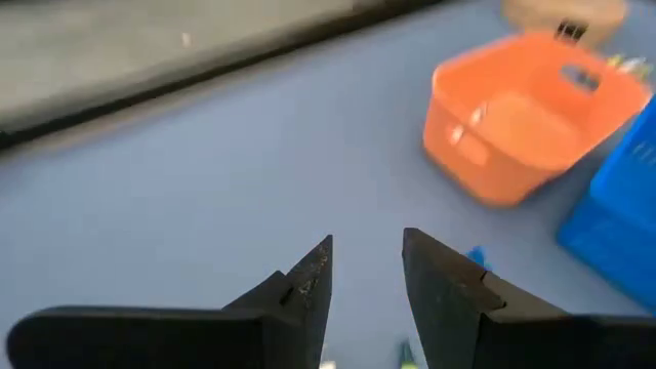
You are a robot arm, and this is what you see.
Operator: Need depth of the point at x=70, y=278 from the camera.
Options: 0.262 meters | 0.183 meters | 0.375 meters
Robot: 0.183 meters
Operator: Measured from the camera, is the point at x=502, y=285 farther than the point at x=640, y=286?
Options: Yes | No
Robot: No
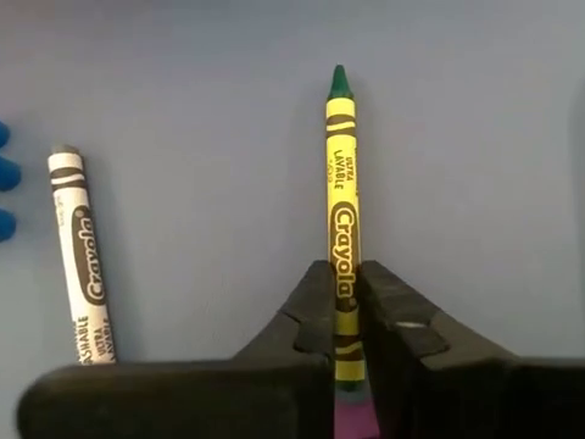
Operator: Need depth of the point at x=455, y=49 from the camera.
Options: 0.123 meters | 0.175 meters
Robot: 0.123 meters
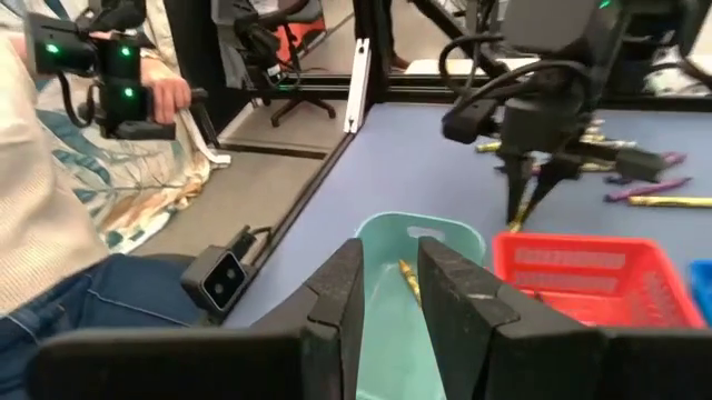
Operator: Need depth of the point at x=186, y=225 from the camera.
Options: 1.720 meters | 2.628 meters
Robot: 1.720 meters
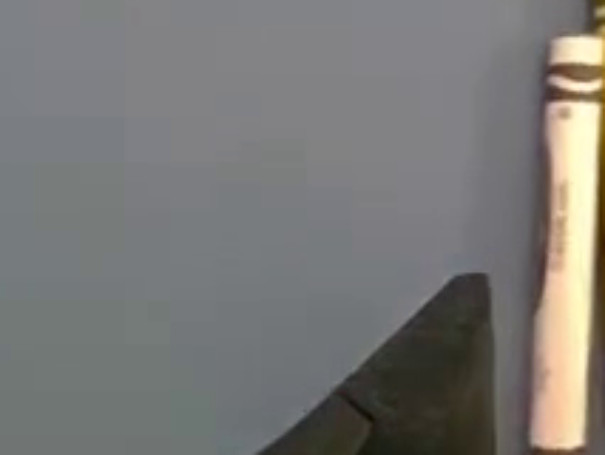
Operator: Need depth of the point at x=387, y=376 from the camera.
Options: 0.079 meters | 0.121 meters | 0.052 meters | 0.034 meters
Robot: 0.079 meters
